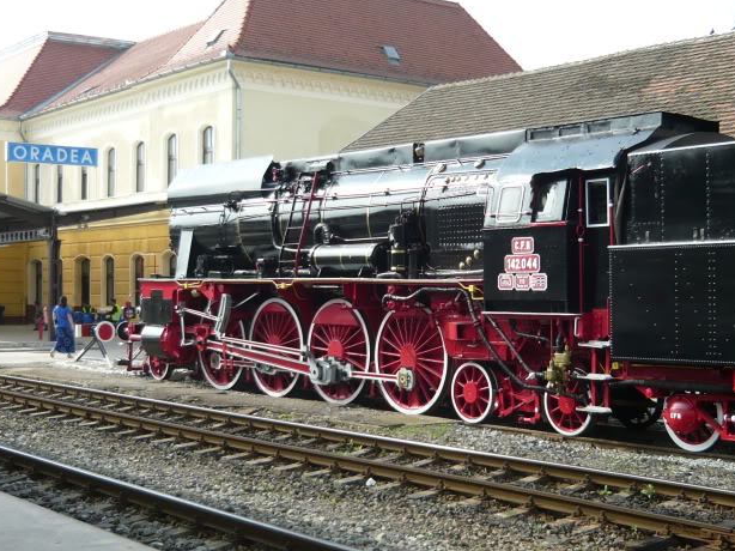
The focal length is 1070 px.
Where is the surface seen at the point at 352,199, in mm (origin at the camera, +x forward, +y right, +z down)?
(14439, -199, -1024)

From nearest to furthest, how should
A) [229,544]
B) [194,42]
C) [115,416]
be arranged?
[229,544]
[115,416]
[194,42]

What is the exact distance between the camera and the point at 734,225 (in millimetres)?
9624

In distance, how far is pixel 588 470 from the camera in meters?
8.94

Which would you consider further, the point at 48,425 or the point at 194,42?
the point at 194,42

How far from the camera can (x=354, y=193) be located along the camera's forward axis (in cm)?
1446

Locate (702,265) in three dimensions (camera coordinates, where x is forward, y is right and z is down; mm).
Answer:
(9773, 3095, -95)

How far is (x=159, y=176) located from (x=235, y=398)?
58.1ft

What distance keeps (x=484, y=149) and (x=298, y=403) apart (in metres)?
4.70

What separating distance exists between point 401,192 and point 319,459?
4.63m

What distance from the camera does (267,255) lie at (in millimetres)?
15985

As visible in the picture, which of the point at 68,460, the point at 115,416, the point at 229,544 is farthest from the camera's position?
the point at 115,416

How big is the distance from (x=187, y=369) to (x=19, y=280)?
2481 cm

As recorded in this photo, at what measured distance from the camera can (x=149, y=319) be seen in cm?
1828

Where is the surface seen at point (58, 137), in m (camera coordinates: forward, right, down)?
(38.00, -10.84, -4.84)

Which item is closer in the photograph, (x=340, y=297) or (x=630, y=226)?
(x=630, y=226)

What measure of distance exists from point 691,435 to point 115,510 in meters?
5.73

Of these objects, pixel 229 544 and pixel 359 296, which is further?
pixel 359 296

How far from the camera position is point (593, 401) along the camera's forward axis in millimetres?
11147

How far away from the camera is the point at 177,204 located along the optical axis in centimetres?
1825

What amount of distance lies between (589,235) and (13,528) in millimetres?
6464

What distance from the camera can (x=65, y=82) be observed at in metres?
42.5

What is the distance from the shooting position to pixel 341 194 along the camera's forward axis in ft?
48.3
